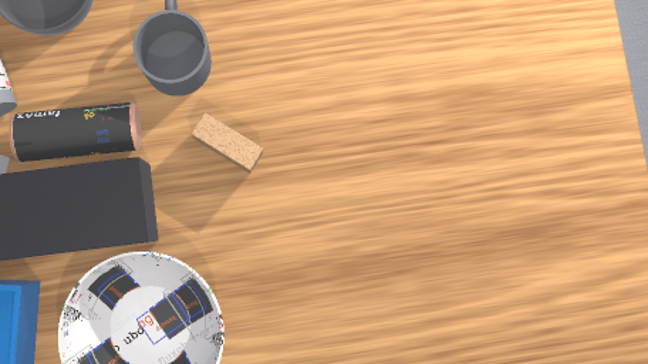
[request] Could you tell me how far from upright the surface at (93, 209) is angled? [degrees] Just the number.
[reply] 90
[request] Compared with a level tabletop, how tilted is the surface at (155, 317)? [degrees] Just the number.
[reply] 0
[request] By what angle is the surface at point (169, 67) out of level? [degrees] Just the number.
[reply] 0
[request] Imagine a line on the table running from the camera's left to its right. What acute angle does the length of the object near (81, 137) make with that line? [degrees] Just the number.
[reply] 6
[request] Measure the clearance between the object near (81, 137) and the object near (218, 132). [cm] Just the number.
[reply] 5.8
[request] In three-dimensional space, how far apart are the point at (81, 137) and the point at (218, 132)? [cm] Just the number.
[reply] 14.4
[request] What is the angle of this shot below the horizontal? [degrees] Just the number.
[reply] 84
